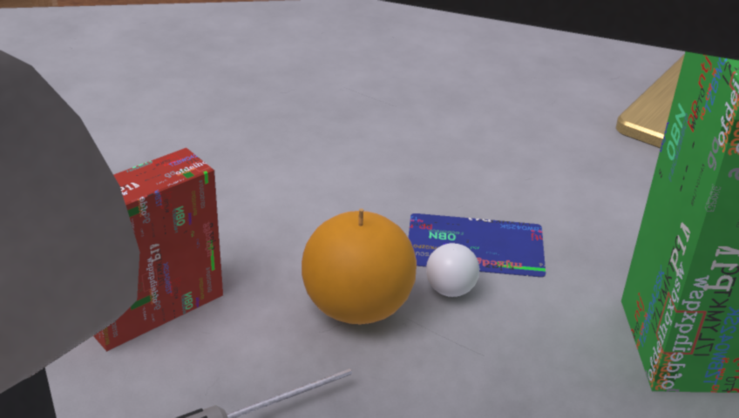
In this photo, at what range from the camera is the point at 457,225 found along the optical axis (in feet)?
2.024

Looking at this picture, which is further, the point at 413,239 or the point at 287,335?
the point at 413,239

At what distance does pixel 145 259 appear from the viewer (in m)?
0.499

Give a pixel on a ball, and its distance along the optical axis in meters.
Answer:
(452, 270), 0.541 meters

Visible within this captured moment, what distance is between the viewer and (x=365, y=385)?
19.71 inches

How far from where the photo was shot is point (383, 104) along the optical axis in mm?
743

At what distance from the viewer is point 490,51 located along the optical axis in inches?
32.46

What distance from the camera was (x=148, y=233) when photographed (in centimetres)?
49.2

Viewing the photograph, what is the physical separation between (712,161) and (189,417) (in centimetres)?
27.3

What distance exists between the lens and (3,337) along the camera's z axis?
0.249 m

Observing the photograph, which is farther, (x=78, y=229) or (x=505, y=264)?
(x=505, y=264)

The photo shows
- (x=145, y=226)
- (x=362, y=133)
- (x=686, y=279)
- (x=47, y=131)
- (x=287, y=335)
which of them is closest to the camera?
(x=47, y=131)

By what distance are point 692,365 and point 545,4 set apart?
349mm

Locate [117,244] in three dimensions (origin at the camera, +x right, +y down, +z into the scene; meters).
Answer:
(-0.072, 0.010, 0.271)

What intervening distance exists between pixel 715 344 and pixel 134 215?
0.302 meters

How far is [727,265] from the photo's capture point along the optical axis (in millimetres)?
453

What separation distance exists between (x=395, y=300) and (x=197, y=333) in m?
0.112

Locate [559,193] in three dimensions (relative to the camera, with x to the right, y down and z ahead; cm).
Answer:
(13.1, -1.0, 65.2)
